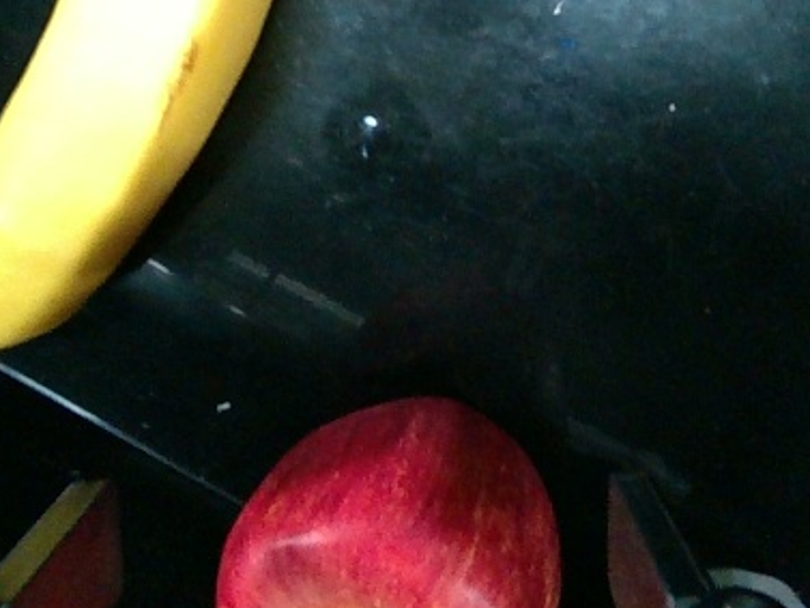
Query: Give the distance from the end effector fingertips to the apple at (389, 542). Answer in meters. Tell me briefly.
Result: 0.016 meters from the fingertips.
